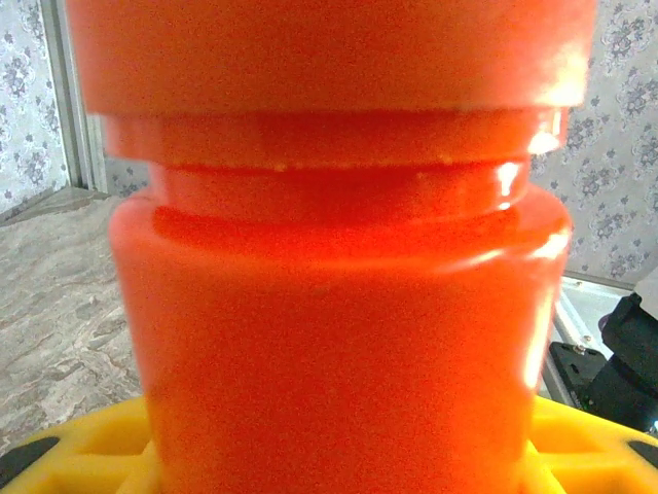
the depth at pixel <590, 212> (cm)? about 65.5 cm
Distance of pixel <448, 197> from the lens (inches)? about 2.0 in
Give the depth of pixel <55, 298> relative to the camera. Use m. about 0.430 m
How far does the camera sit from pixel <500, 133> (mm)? about 48 mm
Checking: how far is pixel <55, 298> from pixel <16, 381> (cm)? about 10.9 cm
